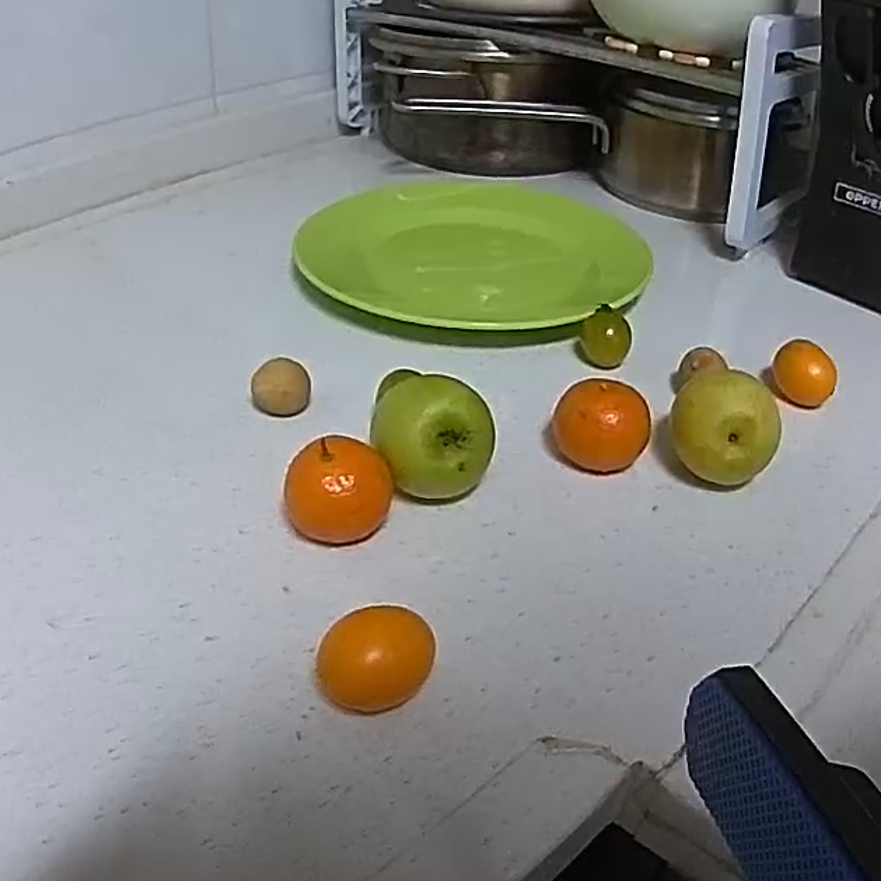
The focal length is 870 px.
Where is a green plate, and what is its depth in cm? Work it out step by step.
Location: (446, 257)
Edges: (293, 245), (651, 266)
Apparent span = sqrt((651 - 293)^2 + (266 - 245)^2) = 359 px
Real span: about 22.1 cm
Distance = focal length * real span / apparent span = 870 * 22.1 / 359 = 53.6 cm
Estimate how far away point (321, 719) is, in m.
0.267
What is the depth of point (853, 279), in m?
0.487
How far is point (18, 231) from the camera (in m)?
0.625
